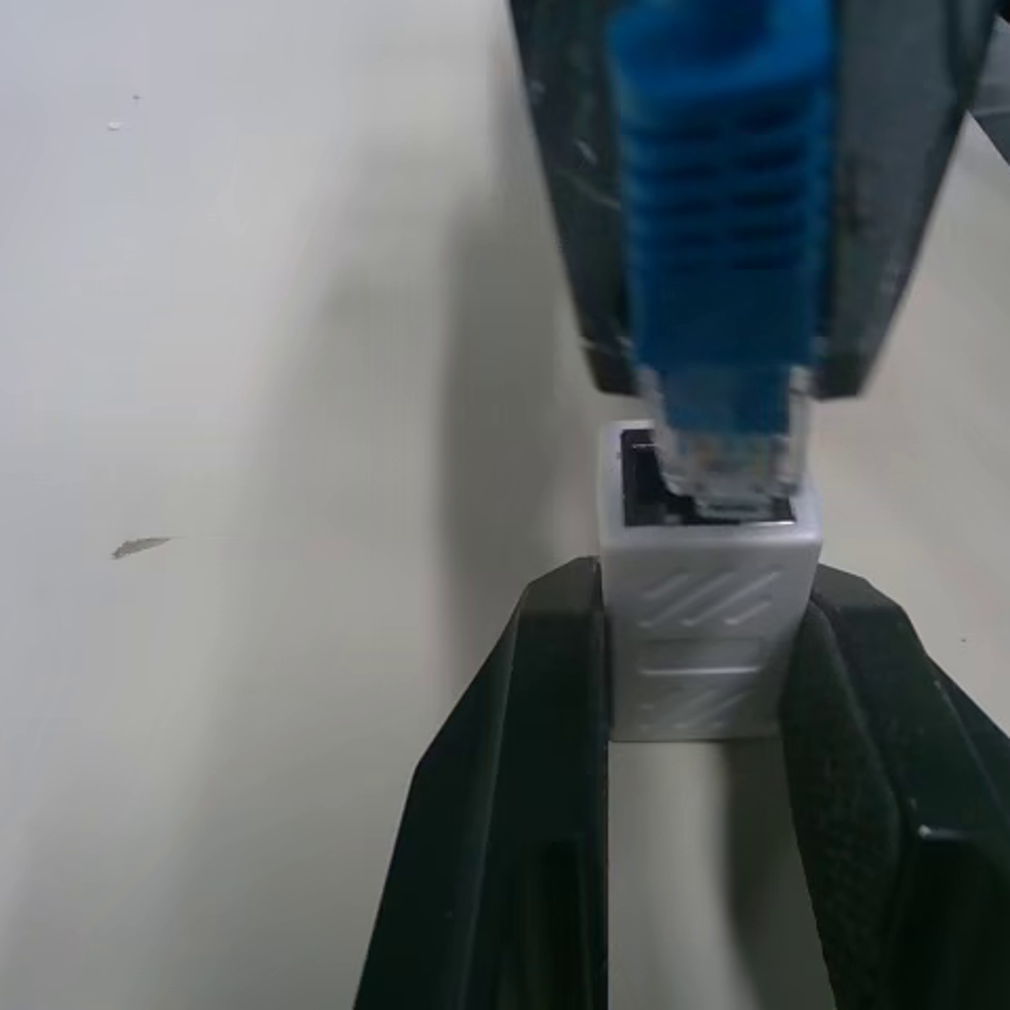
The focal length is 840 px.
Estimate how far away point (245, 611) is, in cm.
11.6
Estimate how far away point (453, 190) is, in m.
0.201
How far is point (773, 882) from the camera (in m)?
0.091
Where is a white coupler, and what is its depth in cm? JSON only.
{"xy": [705, 613], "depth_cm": 8.0}
